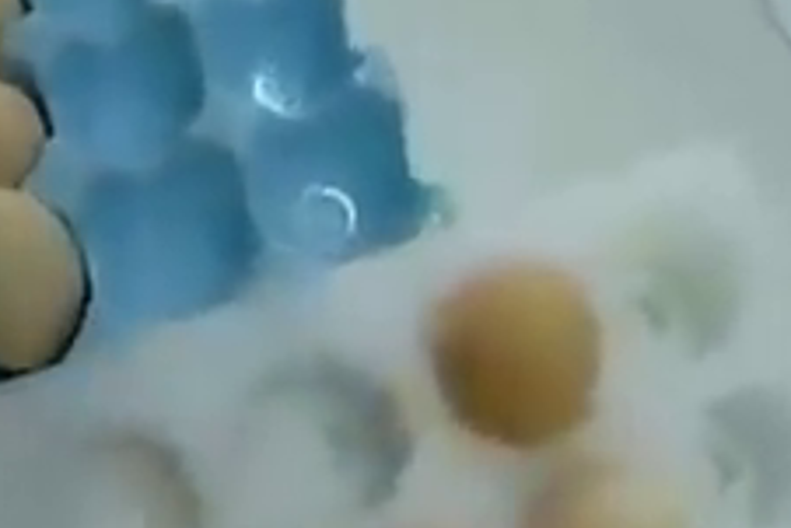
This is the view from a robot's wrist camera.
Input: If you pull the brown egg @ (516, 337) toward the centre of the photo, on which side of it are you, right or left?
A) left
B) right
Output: A
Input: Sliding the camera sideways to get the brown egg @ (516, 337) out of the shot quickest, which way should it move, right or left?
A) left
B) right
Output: A
